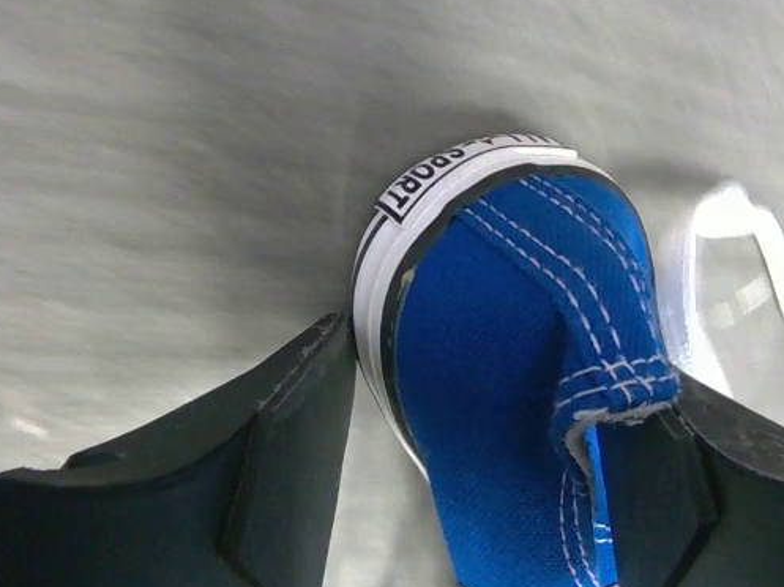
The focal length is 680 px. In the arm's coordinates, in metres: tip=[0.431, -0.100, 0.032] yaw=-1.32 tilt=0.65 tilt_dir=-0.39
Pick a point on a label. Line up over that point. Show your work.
Label: at (395, 202)
Spot straight below the gripper: (466, 327)
Offset right in the picture ≈ -0.014 m
Offset up in the picture ≈ 0.029 m
Picture right, in the arm's axes = (cos(yaw), sin(yaw)) = (cos(-1.32), sin(-1.32)) = (0.248, -0.969)
Picture up, in the arm's axes = (-sin(yaw), cos(yaw)) = (0.969, 0.248)
Move = offset right × picture right + offset up × picture up = -0.014 × (0.248, -0.969) + 0.029 × (0.969, 0.248) = (0.025, 0.021) m
Target = tip + move = (0.431, -0.100) + (0.025, 0.021) = (0.456, -0.079) m
Distance to move = √(0.025² + 0.021²) = 0.033 m
Lined up already (within 0.02 m)? 0.033 ≥ 0.02, so no
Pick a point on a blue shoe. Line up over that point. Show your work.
Blue shoe: at (507, 321)
Spot straight below the gripper: (466, 327)
Offset right in the picture ≈ -0.006 m (measured in the arm's xy plane; from this camera angle, the point appears right of the landing spot)
Offset up in the picture ≈ 0.018 m
Picture right, in the arm's axes = (cos(yaw), sin(yaw)) = (cos(-1.32), sin(-1.32)) = (0.248, -0.969)
Picture up, in the arm's axes = (-sin(yaw), cos(yaw)) = (0.969, 0.248)
Move = offset right × picture right + offset up × picture up = -0.006 × (0.248, -0.969) + 0.018 × (0.969, 0.248) = (0.016, 0.010) m
Target = tip + move = (0.431, -0.100) + (0.016, 0.010) = (0.447, -0.090) m
Distance to move = √(0.016² + 0.010²) = 0.019 m
Lined up already (within 0.02 m)? 0.019 < 0.02, so yes
